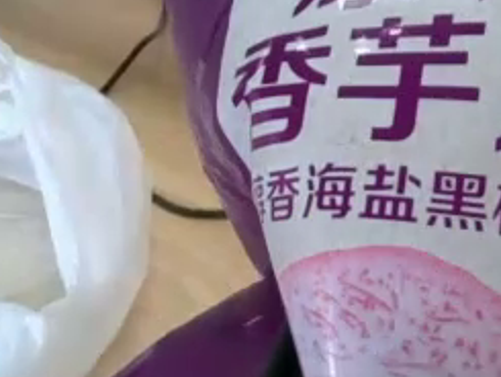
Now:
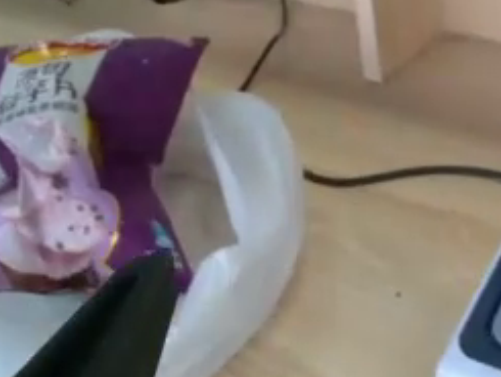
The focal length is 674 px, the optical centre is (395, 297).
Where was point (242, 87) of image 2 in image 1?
[104, 87]
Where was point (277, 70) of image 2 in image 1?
[148, 74]
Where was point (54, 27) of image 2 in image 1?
out of view
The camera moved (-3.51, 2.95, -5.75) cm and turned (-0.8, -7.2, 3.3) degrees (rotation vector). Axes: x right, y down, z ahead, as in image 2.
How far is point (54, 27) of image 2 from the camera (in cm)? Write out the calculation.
Match in image 1: out of view, so can't triangulate
Estimated depth ≈ 74.8 cm
